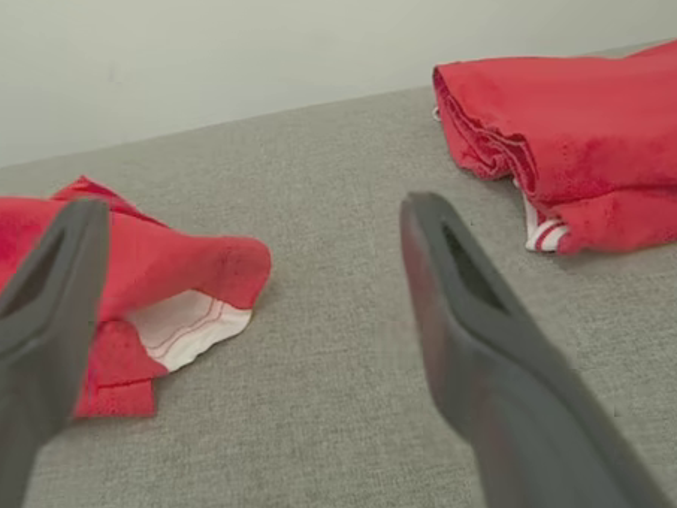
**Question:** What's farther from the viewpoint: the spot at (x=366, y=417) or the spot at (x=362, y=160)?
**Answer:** spot at (x=362, y=160)

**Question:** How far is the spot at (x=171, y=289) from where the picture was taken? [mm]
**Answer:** 270

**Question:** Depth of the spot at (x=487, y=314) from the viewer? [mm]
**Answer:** 92

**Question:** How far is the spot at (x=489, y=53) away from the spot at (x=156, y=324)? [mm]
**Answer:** 451

